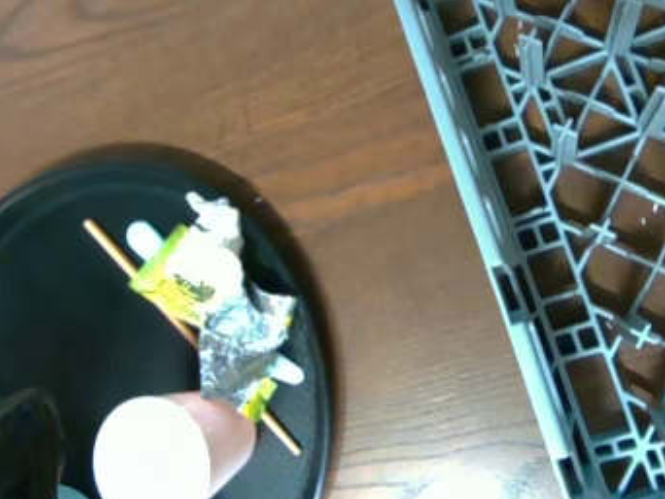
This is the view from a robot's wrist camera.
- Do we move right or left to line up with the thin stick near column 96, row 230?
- Left, judging by the image.
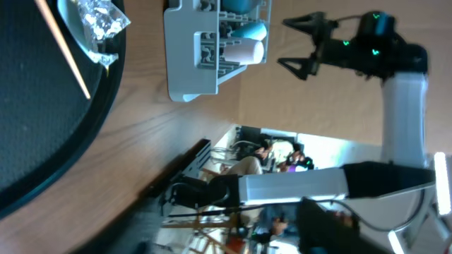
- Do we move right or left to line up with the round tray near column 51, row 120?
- Left, judging by the image.
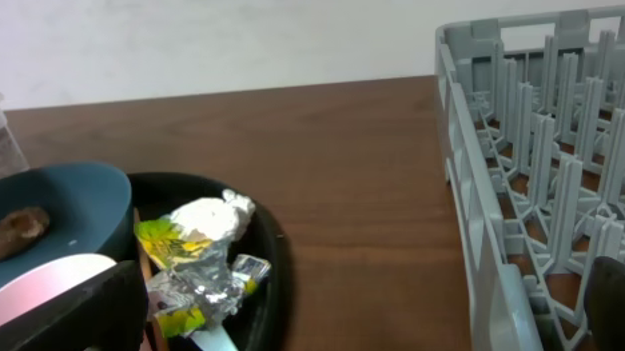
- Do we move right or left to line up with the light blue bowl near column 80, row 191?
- Left, judging by the image.
